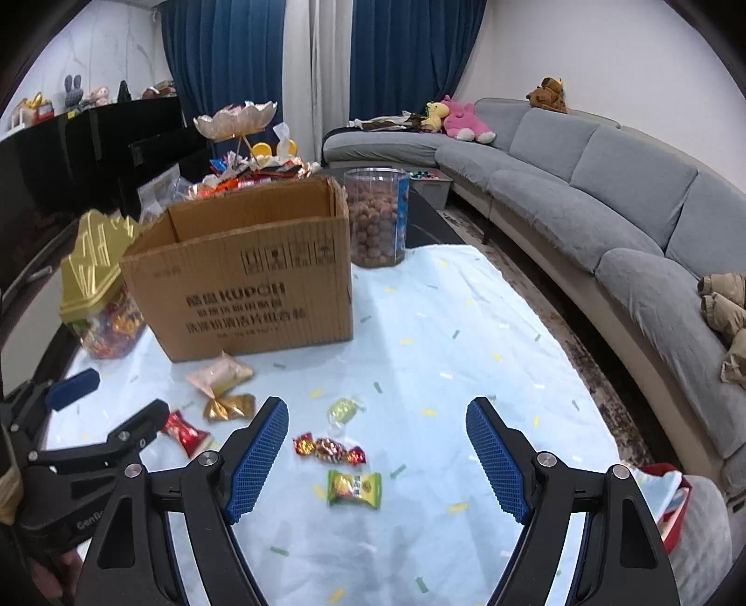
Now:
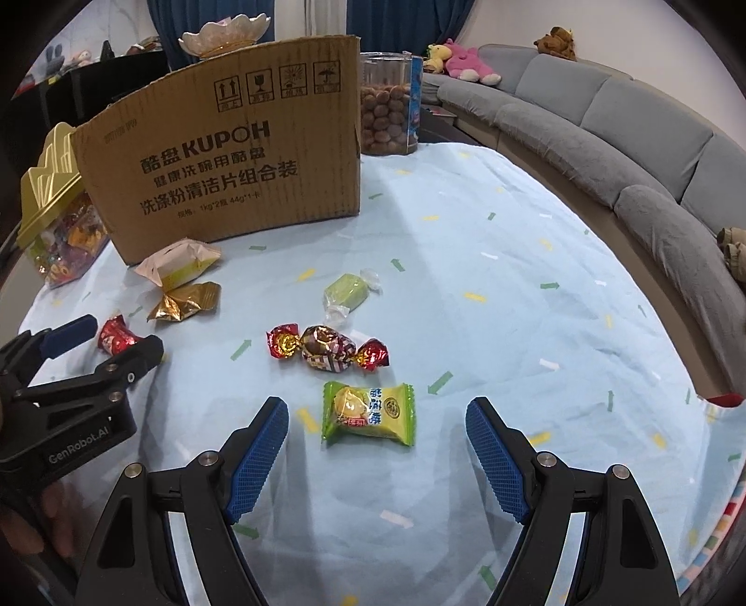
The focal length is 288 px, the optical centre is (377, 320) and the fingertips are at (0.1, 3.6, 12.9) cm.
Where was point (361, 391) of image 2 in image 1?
[349, 476]
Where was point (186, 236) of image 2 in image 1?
[223, 350]
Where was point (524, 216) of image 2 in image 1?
[484, 330]
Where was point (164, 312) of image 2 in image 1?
[215, 412]
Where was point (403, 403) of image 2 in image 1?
[373, 484]
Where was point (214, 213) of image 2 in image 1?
[245, 337]
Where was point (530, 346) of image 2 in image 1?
[464, 446]
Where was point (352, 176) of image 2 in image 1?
[346, 317]
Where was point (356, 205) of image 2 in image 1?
[350, 335]
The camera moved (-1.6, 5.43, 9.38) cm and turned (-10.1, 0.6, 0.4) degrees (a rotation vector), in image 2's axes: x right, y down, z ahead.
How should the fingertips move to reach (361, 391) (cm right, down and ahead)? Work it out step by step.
In image 1: (349, 476)
Lens distortion: too large to triangulate
Depth ≈ 12.4 cm
Right of the camera = (x − centre x) × depth / focal length = (361 − 377) × 12.4 / 288 = -0.7 cm
Down from the camera = (y − centre y) × depth / focal length = (391 − 320) × 12.4 / 288 = 3.1 cm
Offset = (right, down, depth) − fingertips = (-0.7, 3.1, 12.4) − (0.1, 3.6, 12.9) = (-0.8, -0.5, -0.5) cm
Is that point where the fingertips would close? yes
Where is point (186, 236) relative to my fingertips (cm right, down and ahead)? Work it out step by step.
In image 1: (223, 350)
Lens distortion: too large to triangulate
Depth ≈ 19.6 cm
Right of the camera ≈ -16.1 cm
Down from the camera ≈ -7.1 cm
Offset = (right, down, depth) − fingertips = (-16.1, -7.1, 19.6) − (0.1, 3.6, 12.9) = (-16.2, -10.7, 6.7) cm
Is that point where the fingertips would close? no
